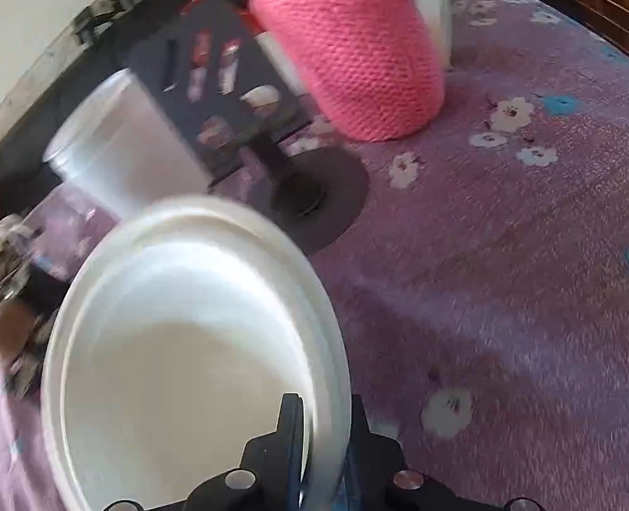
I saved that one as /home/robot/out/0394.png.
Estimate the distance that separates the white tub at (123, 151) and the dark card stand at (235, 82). roughly 9.6 cm
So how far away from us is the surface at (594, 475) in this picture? The surface at (594, 475) sits about 9.0 cm away.
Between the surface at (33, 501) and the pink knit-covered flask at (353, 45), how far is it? approx 37.9 cm
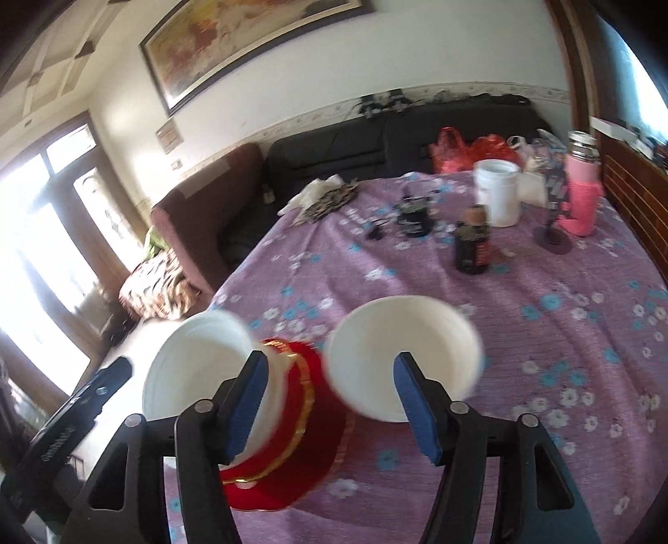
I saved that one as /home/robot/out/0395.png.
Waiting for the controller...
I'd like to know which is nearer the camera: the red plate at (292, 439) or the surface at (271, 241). I'd say the red plate at (292, 439).
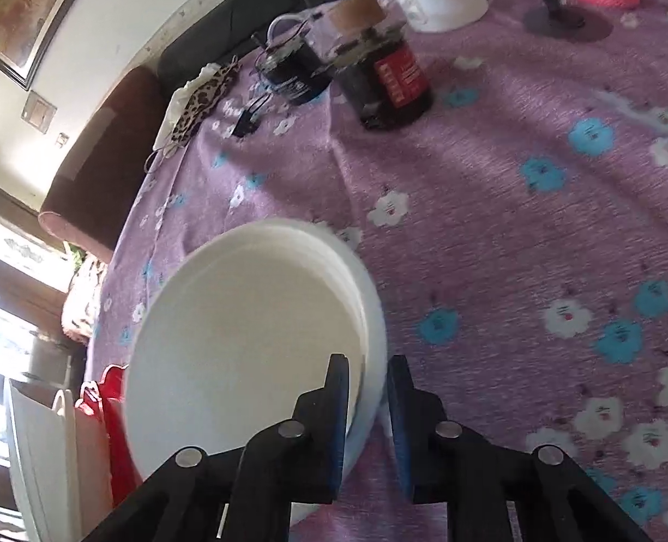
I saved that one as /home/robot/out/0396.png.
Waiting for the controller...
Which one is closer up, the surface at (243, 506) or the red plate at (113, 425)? The nearer one is the surface at (243, 506).
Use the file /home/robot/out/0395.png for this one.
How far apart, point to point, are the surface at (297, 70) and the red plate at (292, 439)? About 192.5 cm apart.
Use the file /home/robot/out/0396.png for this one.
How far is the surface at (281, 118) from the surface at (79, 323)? About 243.6 cm apart.
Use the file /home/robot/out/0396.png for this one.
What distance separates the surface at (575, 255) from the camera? About 12.2 cm.
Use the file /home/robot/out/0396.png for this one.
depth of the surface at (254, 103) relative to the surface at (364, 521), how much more The surface at (254, 103) is farther by 25.9 cm.
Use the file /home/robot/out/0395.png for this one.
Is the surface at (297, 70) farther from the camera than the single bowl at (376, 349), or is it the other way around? Probably the surface at (297, 70).
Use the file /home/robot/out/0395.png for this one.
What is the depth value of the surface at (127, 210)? Its depth is about 238.4 cm.
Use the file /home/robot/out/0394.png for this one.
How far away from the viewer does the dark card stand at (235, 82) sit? The camera is 16.6 cm from the dark card stand at (235, 82).
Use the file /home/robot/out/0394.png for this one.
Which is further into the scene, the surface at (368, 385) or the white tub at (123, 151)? The white tub at (123, 151), it's more distant.
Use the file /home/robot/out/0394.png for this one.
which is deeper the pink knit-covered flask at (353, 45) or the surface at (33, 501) My answer is the surface at (33, 501).
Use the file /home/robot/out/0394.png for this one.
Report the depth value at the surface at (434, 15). It's 25.1 cm away.
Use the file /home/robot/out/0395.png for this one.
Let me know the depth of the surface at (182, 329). Looks like 23.7 cm.
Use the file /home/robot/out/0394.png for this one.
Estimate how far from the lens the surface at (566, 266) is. Around 13.2 cm.
